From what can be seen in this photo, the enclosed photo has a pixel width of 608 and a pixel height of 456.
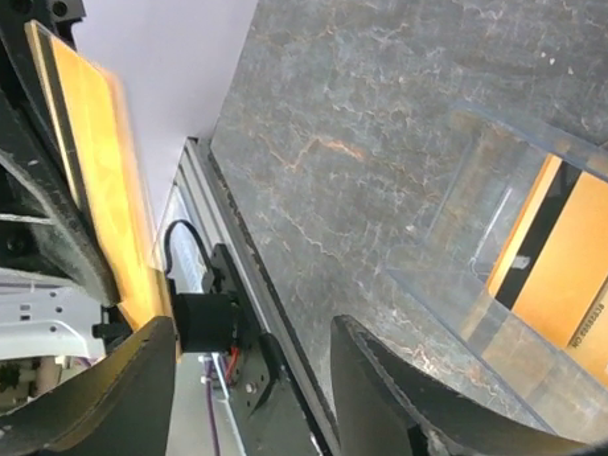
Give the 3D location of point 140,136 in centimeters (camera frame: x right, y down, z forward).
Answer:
(-22.3, -12.4, 76.7)

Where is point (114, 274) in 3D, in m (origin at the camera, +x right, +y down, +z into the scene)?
(-0.059, 0.014, 0.172)

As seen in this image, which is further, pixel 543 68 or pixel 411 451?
pixel 543 68

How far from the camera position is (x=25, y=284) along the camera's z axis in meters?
0.50

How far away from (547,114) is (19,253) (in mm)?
265

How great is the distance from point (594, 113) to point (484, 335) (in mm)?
128

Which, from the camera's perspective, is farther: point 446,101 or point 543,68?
point 446,101

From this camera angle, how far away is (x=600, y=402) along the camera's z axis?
26.9 cm

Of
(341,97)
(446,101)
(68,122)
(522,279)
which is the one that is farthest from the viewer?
(341,97)

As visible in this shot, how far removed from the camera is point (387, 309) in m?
0.40

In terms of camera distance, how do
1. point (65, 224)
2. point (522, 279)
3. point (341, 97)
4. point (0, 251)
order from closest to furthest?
point (65, 224) → point (0, 251) → point (522, 279) → point (341, 97)

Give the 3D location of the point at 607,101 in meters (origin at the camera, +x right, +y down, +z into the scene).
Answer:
(0.141, -0.059, 0.282)

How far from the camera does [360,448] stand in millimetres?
107

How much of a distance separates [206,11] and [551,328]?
56.3 cm

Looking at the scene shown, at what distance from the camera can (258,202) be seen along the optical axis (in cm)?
59.7

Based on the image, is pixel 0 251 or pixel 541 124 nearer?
pixel 0 251

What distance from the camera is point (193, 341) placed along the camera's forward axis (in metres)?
0.56

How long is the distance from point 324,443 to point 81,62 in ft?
1.32

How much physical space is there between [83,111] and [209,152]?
2.051ft

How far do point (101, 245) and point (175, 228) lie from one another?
643mm

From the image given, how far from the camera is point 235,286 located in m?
0.60

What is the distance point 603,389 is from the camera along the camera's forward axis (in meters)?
0.27

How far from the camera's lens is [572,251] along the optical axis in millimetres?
281
